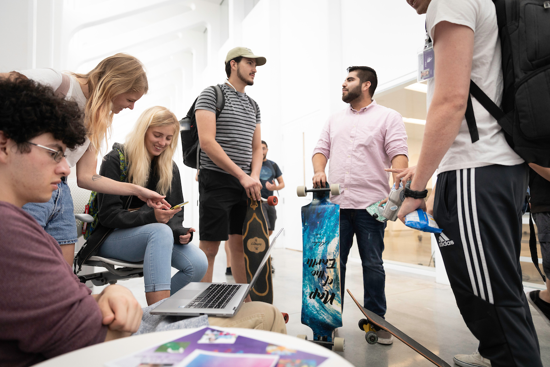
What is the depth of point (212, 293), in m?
0.979
